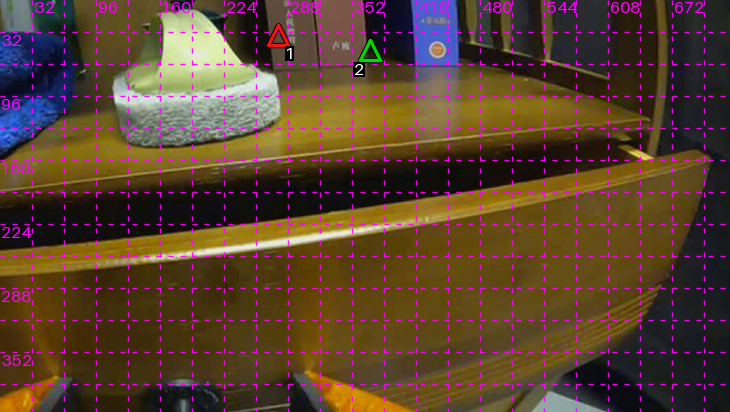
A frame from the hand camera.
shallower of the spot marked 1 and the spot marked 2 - The spot marked 1
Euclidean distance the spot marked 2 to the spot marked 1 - 0.122 meters
